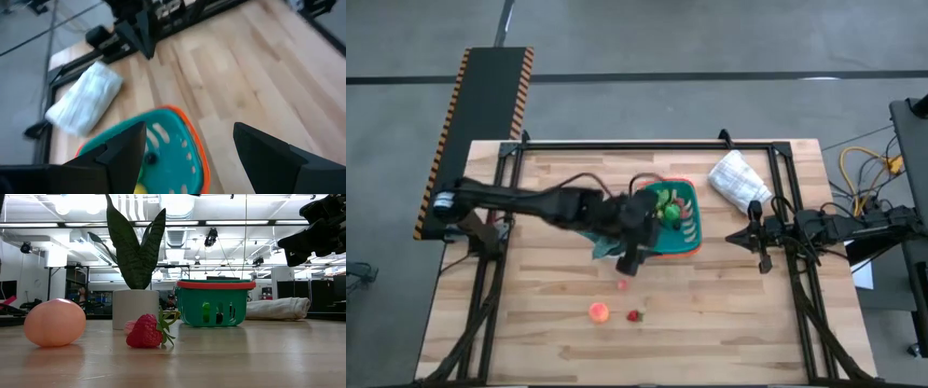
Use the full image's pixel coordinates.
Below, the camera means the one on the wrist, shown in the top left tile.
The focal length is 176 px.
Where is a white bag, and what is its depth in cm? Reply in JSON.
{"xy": [87, 102], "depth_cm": 44.4}
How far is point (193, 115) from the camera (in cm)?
40.1
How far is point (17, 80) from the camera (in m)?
2.285
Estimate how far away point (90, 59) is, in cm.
58.4
